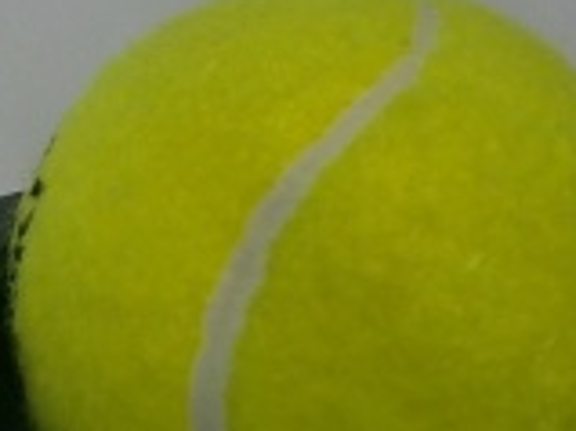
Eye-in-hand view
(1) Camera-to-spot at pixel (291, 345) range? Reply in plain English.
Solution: Roughly 0.058 m from the viewpoint.
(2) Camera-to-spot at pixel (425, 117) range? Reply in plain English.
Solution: Roughly 0.060 m from the viewpoint.
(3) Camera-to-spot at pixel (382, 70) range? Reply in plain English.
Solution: Roughly 0.062 m from the viewpoint.
